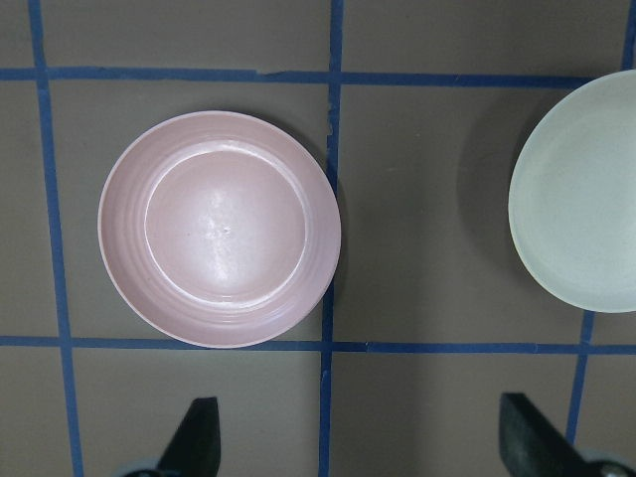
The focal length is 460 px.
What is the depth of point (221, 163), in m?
0.397
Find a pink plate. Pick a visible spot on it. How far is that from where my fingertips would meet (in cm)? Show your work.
Where the fingertips would meet: at (356, 405), depth ≈ 16.0 cm
Pink plate: at (220, 221), depth ≈ 40.8 cm
Forward = object depth - fingertip depth = 40.8 - 16.0 = 24.8 cm
Right of the fingertips ≈ -10.1 cm
Down from the fingertips ≈ -7.5 cm
Distance = sqrt(forward^2 + right^2 + down^2) = sqrt(24.8^2 + (-10.1)^2 + (-7.5)^2) = 27.8 cm
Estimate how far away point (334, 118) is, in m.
0.391
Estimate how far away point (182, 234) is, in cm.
41.0
